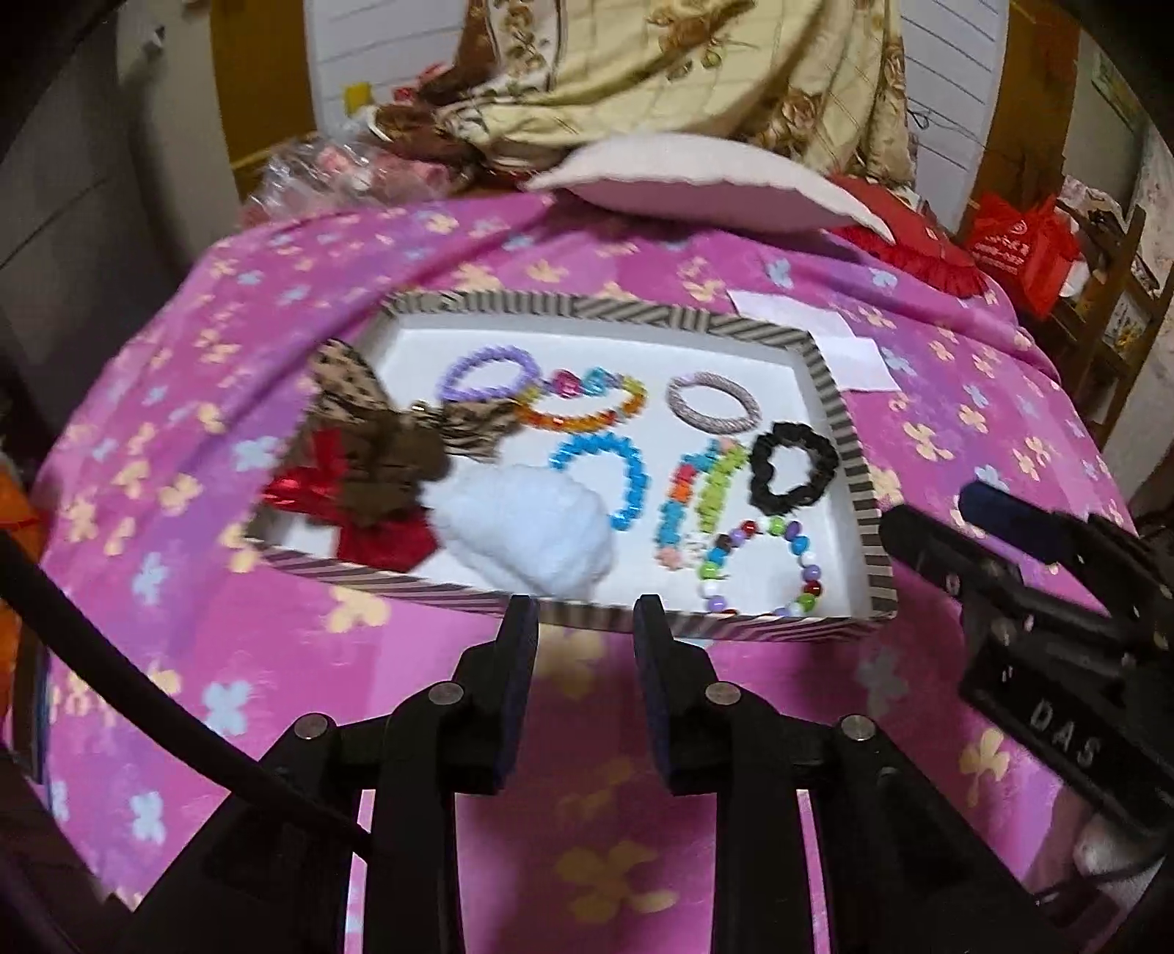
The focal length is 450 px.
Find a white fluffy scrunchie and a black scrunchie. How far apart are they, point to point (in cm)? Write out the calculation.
White fluffy scrunchie: pixel (527, 528), depth ~ 18.9 cm
Black scrunchie: pixel (784, 435), depth ~ 27.1 cm
Difference in the image plane ~ 16.1 cm
Depth difference = 27.1 - 18.9 = 8.2 cm
Distance = sqrt(difference in the image plane**2 + depth difference**2) = sqrt(16.1**2 + 8.2**2) = 18.1 cm
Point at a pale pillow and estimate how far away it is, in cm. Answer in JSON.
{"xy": [682, 177], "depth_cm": 37.1}
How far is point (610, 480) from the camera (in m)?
0.26
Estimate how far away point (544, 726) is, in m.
0.18
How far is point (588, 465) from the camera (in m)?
0.26
